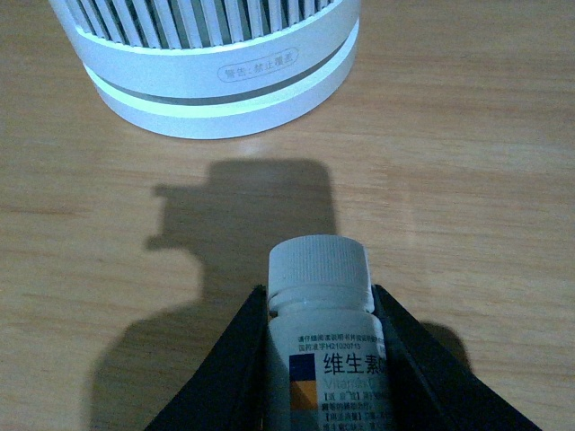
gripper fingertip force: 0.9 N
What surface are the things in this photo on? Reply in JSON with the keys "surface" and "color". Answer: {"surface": "wood-grain surface", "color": "light brown"}
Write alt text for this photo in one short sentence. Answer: A dark gripper around a small white labelled bottle, with a slatted white appliance behind it.
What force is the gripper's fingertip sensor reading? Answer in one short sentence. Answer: The fingertip sensor is reading 0.9 N.
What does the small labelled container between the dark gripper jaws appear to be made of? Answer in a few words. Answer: White plastic
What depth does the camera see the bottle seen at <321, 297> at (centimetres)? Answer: 8.3cm
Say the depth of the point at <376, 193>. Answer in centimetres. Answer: 15.9cm
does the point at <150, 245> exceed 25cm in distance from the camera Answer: No
